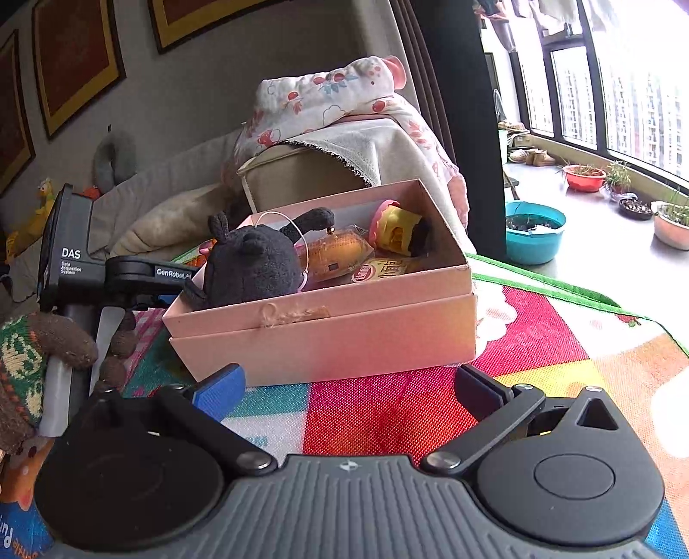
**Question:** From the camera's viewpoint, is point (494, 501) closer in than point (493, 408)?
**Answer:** yes

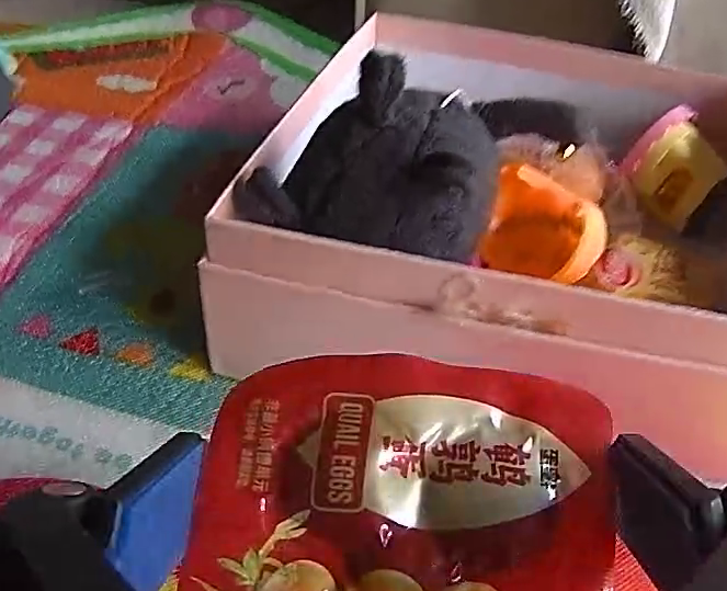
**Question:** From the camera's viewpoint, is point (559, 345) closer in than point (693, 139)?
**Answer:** yes

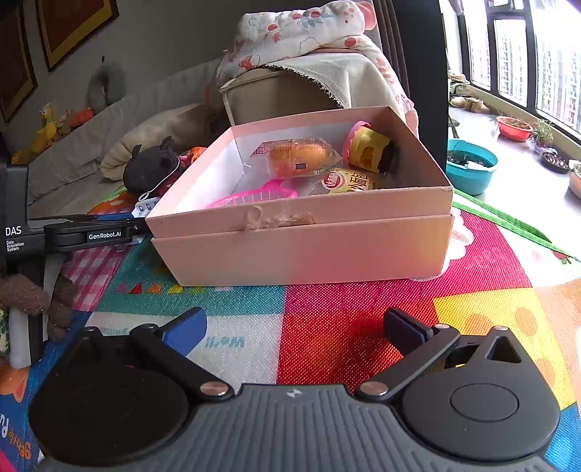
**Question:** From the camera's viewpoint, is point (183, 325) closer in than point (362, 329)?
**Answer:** yes

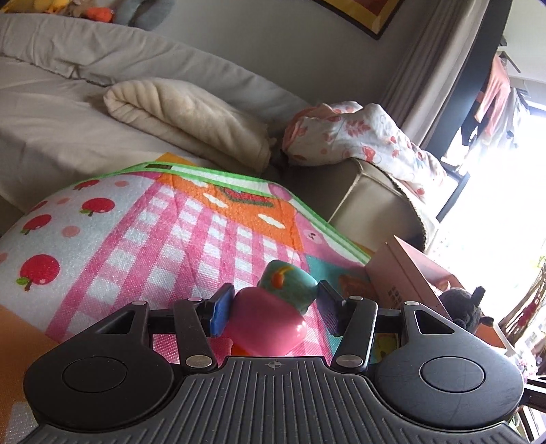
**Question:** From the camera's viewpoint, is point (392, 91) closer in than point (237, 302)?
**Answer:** no

